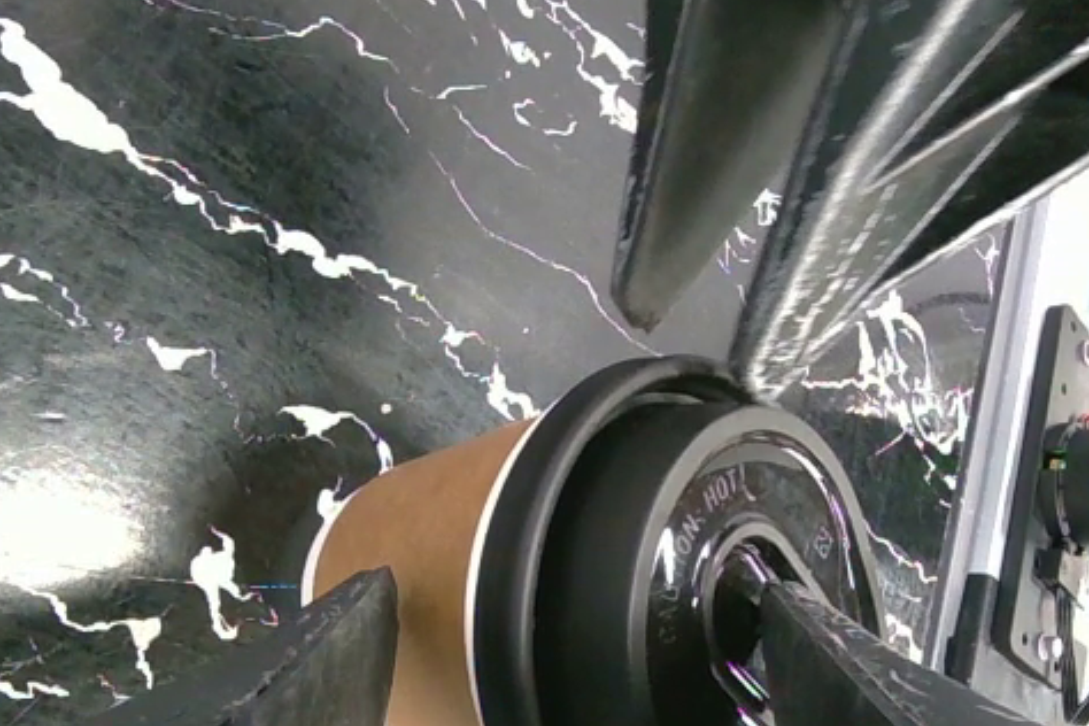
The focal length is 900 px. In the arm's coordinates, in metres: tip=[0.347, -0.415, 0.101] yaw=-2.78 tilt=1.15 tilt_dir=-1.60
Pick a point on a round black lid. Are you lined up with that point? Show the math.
Round black lid: pixel (637, 619)
Going straight down, the gripper lands at: (582, 602)
Gap right in the picture ~ -0.011 m (measured in the arm's xy plane; from this camera angle, the point appears right of the landing spot)
Gap up in the picture ~ -0.002 m
Picture right, in the arm's axes = (cos(yaw), sin(yaw)) = (cos(-2.78), sin(-2.78)) = (-0.935, -0.354)
Picture up, in the arm's axes = (-sin(yaw), cos(yaw)) = (0.354, -0.935)
Move = gap right * picture right + gap up * picture up = -0.011 * (-0.935, -0.354) + (-0.002) * (0.354, -0.935) = (0.010, 0.006) m
Goal = tip + move = (0.347, -0.415) + (0.010, 0.006) = (0.357, -0.409) m
Distance to move = sqrt(0.010**2 + 0.006**2) = 0.012 m
Lined up (within 0.02 m)? 0.012 < 0.02, so yes
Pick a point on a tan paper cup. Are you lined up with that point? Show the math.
Tan paper cup: pixel (433, 619)
Going straight down, the gripper lands at: (582, 602)
Gap right in the picture ~ -0.021 m
Gap up in the picture ~ -0.003 m
Picture right, in the arm's axes = (cos(yaw), sin(yaw)) = (cos(-2.78), sin(-2.78)) = (-0.935, -0.354)
Picture up, in the arm's axes = (-sin(yaw), cos(yaw)) = (0.354, -0.935)
Move = gap right * picture right + gap up * picture up = -0.021 * (-0.935, -0.354) + (-0.003) * (0.354, -0.935) = (0.019, 0.010) m
Goal = tip + move = (0.347, -0.415) + (0.019, 0.010) = (0.366, -0.405) m
Distance to move = sqrt(0.019**2 + 0.010**2) = 0.021 m
Lined up (within 0.02 m)? 0.021 >= 0.02, so no
